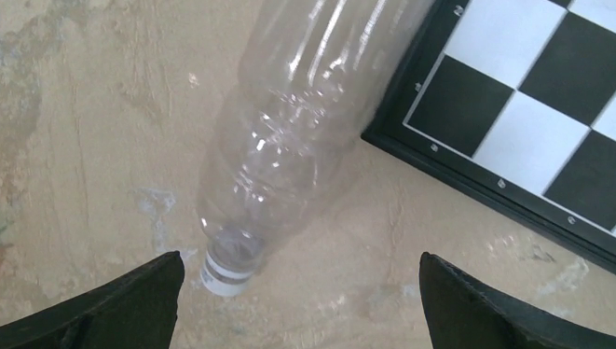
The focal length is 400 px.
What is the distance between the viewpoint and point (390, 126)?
19.0 centimetres

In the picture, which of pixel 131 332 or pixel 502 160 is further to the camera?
pixel 502 160

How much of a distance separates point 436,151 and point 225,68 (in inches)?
4.79

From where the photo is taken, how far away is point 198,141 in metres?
0.240

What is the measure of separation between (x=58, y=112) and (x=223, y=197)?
5.58 inches

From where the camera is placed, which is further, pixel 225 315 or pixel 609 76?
pixel 225 315

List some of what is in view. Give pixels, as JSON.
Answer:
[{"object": "clear plastic bottle", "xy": [313, 107]}]

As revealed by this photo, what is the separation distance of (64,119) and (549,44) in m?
0.274

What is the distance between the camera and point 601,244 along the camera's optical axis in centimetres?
17.6

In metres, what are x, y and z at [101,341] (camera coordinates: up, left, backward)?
(-0.038, 0.047, -0.090)

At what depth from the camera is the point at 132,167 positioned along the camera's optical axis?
0.840 ft

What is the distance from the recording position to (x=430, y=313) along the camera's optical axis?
5.15 inches

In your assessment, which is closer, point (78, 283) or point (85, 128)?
point (85, 128)

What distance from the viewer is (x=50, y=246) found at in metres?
0.290

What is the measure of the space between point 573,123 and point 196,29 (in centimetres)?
19.3

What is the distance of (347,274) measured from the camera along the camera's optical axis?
235 mm

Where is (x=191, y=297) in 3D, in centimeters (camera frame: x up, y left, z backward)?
(-8.3, 7.8, -26.8)

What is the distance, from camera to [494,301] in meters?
0.092
